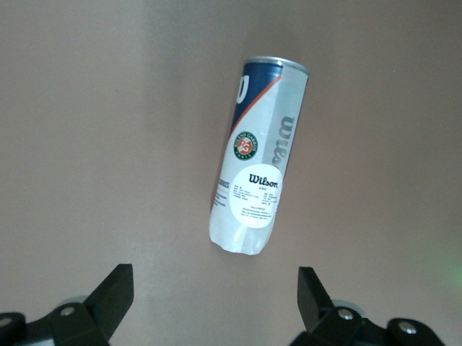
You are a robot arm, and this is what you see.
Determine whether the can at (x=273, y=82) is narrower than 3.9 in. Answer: yes
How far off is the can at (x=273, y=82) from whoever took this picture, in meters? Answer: about 0.283 m
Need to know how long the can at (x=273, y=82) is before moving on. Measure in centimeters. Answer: about 20.9 cm
